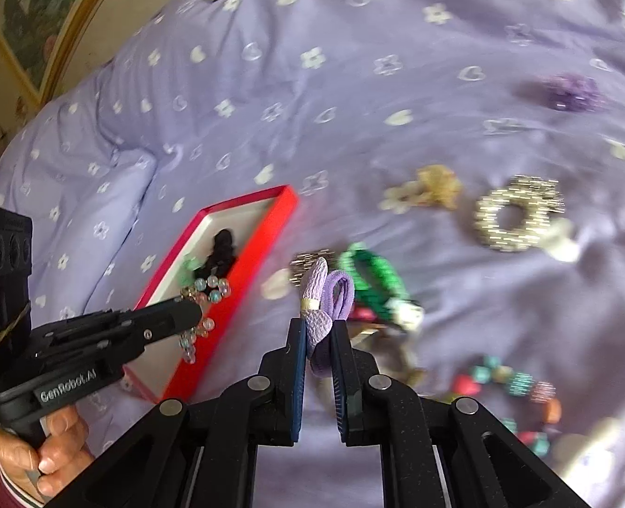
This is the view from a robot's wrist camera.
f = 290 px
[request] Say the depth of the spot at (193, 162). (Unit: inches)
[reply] About 25.5 in from the camera.
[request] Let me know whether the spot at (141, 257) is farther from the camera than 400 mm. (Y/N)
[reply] Y
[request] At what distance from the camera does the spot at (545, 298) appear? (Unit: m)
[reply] It's about 0.134 m away.
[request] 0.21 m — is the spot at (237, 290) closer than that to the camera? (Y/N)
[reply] N
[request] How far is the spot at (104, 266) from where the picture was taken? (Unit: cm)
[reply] 63.0 cm.
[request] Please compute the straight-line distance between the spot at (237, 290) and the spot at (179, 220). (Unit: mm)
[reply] Best guess: 350 mm.
